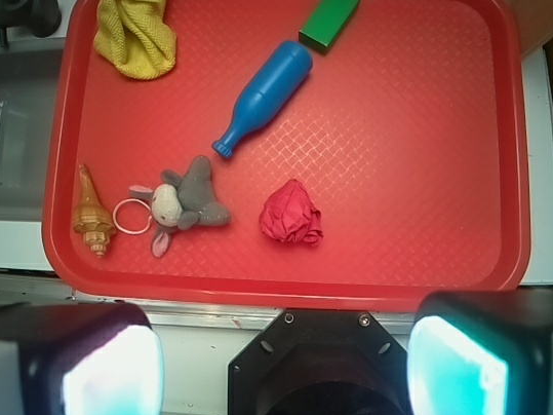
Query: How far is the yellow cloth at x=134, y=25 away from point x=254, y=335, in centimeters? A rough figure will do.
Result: 28 cm
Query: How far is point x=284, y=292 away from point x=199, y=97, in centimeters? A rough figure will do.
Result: 19 cm
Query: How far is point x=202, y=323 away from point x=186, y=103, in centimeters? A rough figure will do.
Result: 19 cm
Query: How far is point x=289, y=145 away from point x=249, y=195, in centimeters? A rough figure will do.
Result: 6 cm
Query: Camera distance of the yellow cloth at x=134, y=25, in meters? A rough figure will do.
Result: 0.28 m
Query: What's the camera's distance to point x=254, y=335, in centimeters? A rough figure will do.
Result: 29 cm
